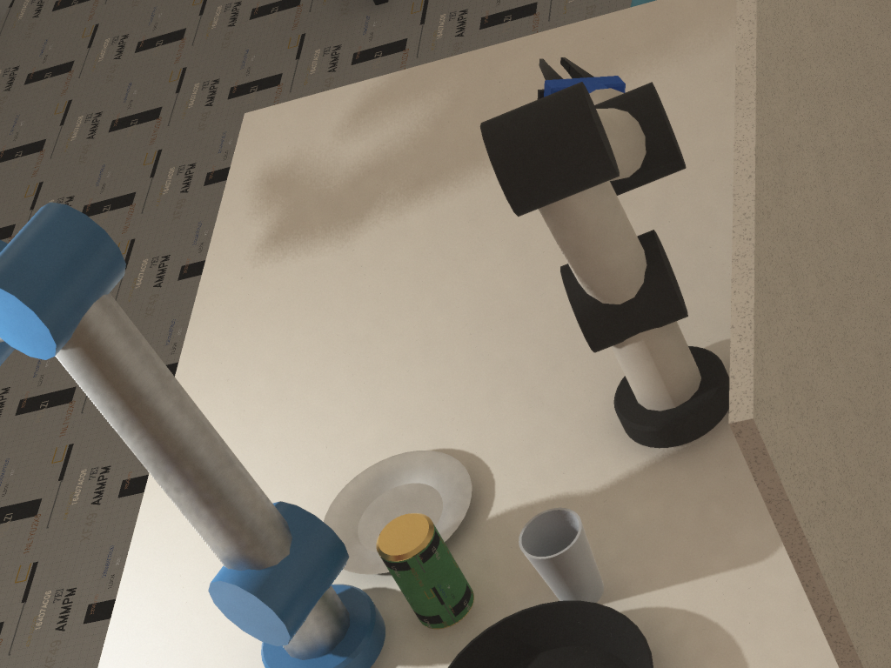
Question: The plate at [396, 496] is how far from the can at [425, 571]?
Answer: 0.25 m

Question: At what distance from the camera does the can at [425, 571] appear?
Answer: 2.48 m

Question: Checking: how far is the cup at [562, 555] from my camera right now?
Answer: 2.41 m

